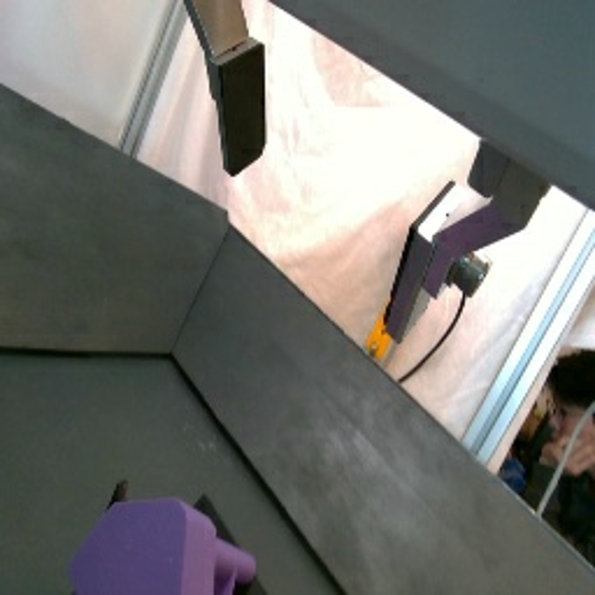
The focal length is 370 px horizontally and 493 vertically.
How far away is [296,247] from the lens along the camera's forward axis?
68.9cm

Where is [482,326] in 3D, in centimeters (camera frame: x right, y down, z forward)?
(28.5, 3.0, 53.8)

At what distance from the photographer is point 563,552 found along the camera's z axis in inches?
15.47

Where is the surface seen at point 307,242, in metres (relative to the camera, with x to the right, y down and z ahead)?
(0.032, -0.079, 0.679)

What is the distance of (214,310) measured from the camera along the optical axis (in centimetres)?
56.1

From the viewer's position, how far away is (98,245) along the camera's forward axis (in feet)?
1.452

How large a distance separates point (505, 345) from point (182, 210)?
1.657 ft

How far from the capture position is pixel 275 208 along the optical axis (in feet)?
2.406

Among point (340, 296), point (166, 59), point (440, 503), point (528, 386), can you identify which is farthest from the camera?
point (166, 59)

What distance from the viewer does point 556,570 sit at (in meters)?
0.384

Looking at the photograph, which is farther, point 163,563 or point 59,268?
point 59,268

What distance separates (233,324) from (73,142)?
269mm

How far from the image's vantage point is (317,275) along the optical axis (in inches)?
25.94

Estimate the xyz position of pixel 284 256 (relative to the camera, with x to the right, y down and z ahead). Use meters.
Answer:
(-0.011, -0.062, 0.698)

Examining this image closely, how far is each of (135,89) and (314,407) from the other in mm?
820

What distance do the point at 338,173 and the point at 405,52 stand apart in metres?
0.628

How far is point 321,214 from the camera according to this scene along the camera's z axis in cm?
67.8

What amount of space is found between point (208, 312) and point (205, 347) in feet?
0.163

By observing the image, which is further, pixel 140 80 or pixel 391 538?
pixel 140 80

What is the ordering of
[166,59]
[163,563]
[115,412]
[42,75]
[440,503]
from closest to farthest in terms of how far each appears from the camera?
[163,563] → [115,412] → [440,503] → [42,75] → [166,59]

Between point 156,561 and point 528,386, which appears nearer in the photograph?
point 156,561

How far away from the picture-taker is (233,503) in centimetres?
38.7

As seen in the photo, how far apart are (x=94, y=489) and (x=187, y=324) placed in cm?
26.3
